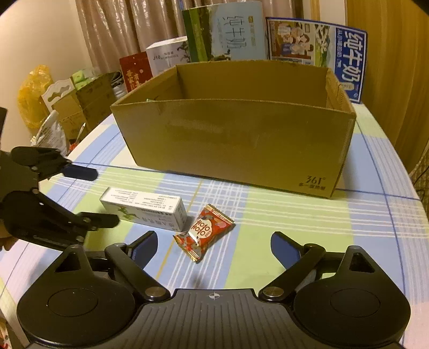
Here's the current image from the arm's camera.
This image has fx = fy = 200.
[request] Could you check which is nearer to the camera, the red candy packet seen at (205, 231) or the point at (304, 130)?
[reply] point at (304, 130)
[request] the point at (232, 261) vs the point at (92, 94), which is further away
[reply] point at (92, 94)
[request] Say the depth of the point at (378, 246). Use inches.
[reply] 7.1
[request] I want to know how far the point at (329, 227) is from the camera. Use inches.
[reply] 8.6
[request] How far from the camera would you say the point at (386, 183) is (inches)?
[reply] 9.6
[request] Could you estimate how far the point at (160, 214) is from the camera (inches)?
[reply] 9.2
